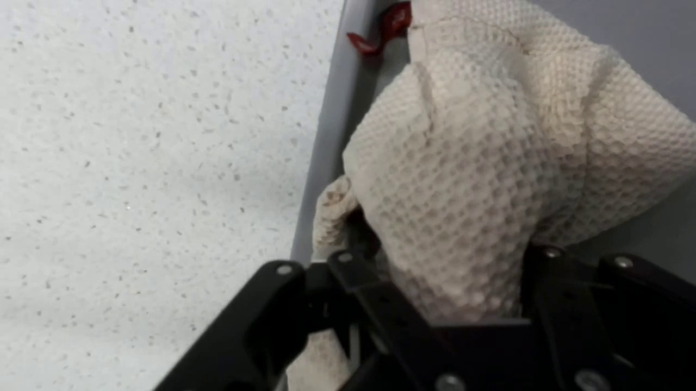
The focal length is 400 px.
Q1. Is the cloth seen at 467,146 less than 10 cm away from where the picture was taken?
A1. no

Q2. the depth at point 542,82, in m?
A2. 0.143 m

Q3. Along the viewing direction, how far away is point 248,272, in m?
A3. 0.209 m

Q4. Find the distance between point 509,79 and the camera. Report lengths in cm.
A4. 13.4 cm

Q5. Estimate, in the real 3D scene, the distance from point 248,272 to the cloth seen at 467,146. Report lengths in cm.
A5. 13.7 cm

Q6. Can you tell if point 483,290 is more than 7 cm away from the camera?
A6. yes

